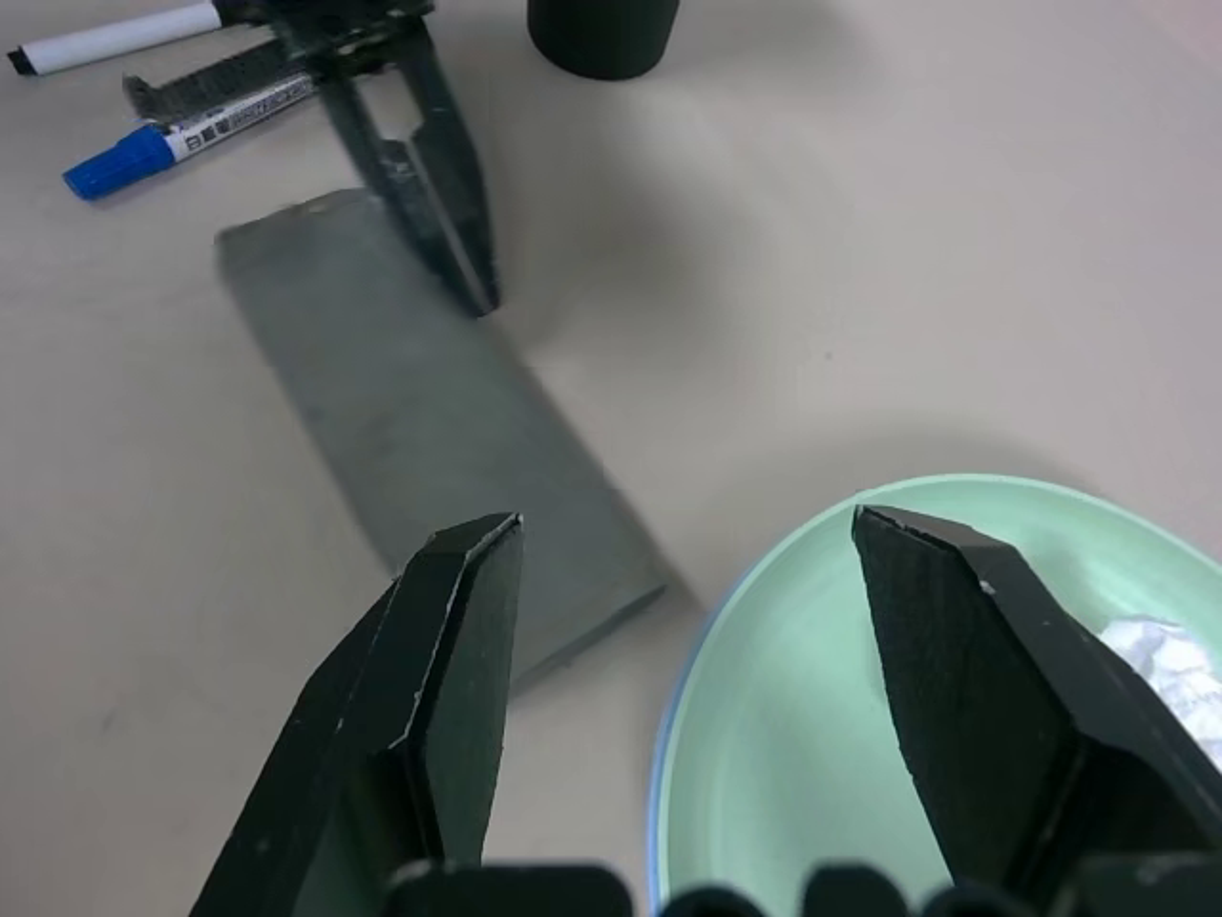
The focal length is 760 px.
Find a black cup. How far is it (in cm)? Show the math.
Position in the image: (602, 29)
Edges: (533, 41), (667, 41)
Apparent size = 667 - 533 = 134 px
Real size ≈ 4.8 cm
Distance = focal length · real size / apparent size = 760 · 4.8 / 134 = 27.2 cm
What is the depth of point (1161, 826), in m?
0.057
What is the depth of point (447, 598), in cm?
7.3
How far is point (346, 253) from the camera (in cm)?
22.2
